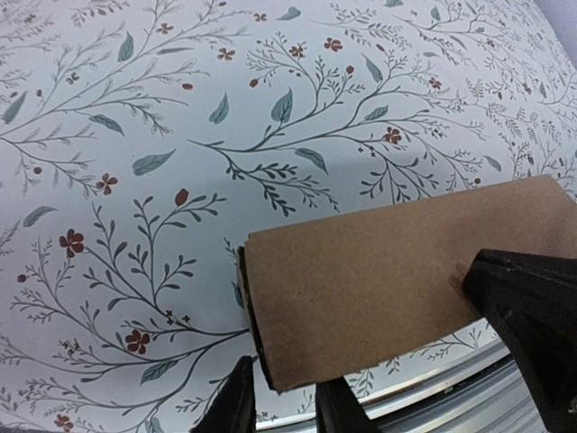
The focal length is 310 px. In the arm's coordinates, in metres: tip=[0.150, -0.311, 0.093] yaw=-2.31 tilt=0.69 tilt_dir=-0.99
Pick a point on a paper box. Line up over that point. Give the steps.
Paper box: pixel (379, 280)
Going straight down, the gripper lands at: (256, 330)
Gap right in the picture: about 0.026 m
Gap up in the picture: about 0.031 m
Picture right, in the arm's axes = (cos(yaw), sin(yaw)) = (cos(-2.31), sin(-2.31)) = (-0.674, -0.739)
Picture up, in the arm's axes = (-sin(yaw), cos(yaw)) = (0.739, -0.674)
Move = gap right * picture right + gap up * picture up = 0.026 * (-0.674, -0.739) + 0.031 * (0.739, -0.674) = (0.005, -0.040) m
Goal = tip + move = (0.150, -0.311) + (0.005, -0.040) = (0.155, -0.351) m
Length of the move = sqrt(0.005^2 + (-0.040)^2) = 0.040 m
Lined up before the move (within 0.02 m)? 0.040 >= 0.02, so no
